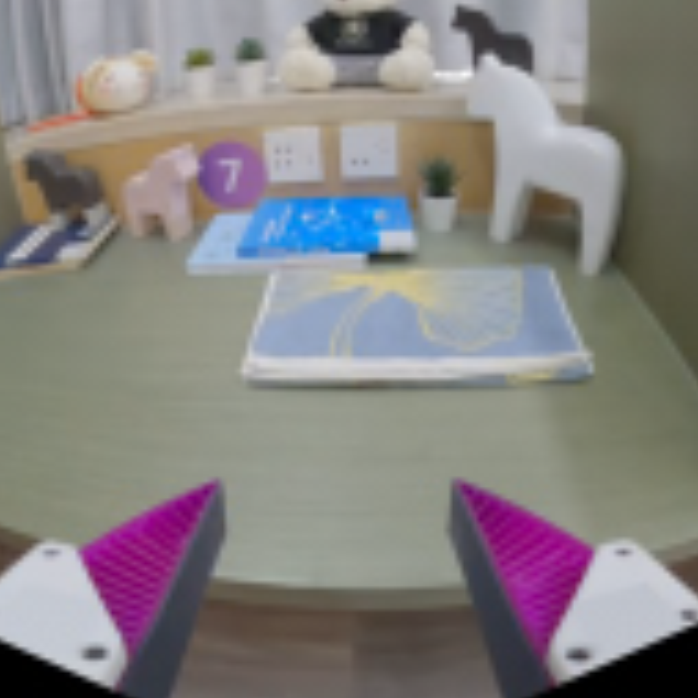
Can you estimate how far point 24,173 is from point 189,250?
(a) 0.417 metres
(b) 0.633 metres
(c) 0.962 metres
(a) 0.417 metres
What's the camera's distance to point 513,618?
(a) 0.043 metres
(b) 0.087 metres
(b) 0.087 metres
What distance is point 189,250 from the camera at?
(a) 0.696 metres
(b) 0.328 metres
(a) 0.696 metres
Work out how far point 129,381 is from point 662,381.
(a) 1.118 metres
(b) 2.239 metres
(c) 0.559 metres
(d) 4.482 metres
(c) 0.559 metres
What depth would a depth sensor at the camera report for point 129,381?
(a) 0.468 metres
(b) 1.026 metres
(a) 0.468 metres
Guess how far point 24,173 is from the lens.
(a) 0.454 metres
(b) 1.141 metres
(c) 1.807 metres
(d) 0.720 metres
(d) 0.720 metres
